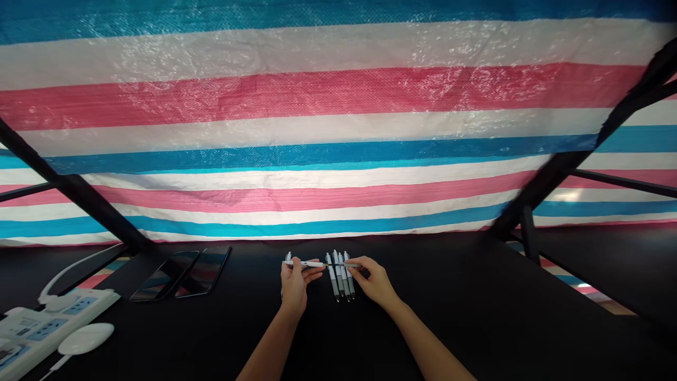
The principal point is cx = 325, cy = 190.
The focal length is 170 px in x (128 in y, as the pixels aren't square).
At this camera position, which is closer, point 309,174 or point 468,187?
point 309,174

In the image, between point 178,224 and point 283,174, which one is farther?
point 178,224

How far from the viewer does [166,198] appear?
38.7cm

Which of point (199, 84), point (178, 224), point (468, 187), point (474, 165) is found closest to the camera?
point (199, 84)

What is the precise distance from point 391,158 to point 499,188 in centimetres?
36.2

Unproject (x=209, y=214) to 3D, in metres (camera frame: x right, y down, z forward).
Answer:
(-0.284, 0.077, 0.410)

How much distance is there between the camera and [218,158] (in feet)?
1.029

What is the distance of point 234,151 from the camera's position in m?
0.305

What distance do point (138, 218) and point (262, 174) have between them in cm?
45.1

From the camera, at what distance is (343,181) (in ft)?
1.166

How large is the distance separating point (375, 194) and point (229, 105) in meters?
0.351

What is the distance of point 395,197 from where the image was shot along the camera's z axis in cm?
40.2

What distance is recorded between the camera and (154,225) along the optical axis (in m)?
0.496

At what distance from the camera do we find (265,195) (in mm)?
380

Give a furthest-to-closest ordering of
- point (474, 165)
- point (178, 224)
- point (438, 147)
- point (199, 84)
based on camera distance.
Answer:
1. point (178, 224)
2. point (474, 165)
3. point (438, 147)
4. point (199, 84)

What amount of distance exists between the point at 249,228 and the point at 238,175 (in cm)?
19.8

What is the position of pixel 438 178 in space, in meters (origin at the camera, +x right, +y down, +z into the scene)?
(0.255, -0.038, 0.375)

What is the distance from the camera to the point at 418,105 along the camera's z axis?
26.6cm

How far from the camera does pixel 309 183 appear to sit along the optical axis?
1.179 feet

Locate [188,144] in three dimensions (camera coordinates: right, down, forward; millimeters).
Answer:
(-247, -111, 303)

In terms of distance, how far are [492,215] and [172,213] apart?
91.9cm

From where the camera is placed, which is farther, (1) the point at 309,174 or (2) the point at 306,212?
(2) the point at 306,212

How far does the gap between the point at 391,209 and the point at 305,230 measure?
242mm
